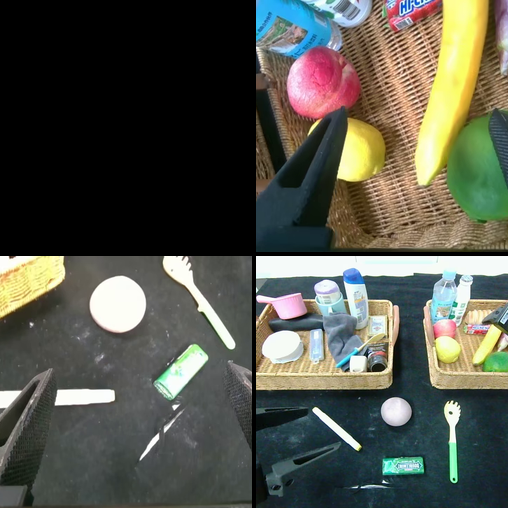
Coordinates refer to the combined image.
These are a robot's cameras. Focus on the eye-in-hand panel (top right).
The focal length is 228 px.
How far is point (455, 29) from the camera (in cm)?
17.5
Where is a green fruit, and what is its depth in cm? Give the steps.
Location: (479, 171)
Endpoints: (463, 128), (487, 220)
Size in pixels = sqrt((487 - 463)^2 + (220 - 128)^2) = 95 px
Real size ≈ 6.9 cm
Distance = focal length * real size / size in pixels = 228 * 6.9 / 95 = 16.6 cm
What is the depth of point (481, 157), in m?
0.16
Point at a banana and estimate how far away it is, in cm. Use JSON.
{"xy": [453, 77], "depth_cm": 18.4}
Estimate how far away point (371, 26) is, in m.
0.25
